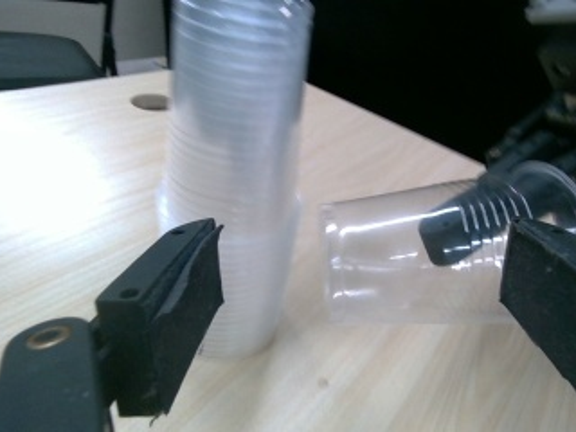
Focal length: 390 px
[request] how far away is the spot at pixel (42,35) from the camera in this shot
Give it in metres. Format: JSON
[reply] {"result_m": 1.218}
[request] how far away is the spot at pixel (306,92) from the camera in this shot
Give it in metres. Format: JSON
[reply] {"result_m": 0.599}
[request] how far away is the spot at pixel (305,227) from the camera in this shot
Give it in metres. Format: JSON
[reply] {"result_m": 0.338}
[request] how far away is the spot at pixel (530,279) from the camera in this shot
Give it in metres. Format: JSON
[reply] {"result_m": 0.082}
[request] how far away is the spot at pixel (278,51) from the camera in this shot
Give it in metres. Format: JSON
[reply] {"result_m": 0.142}
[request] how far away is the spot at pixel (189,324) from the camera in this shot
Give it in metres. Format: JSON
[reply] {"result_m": 0.083}
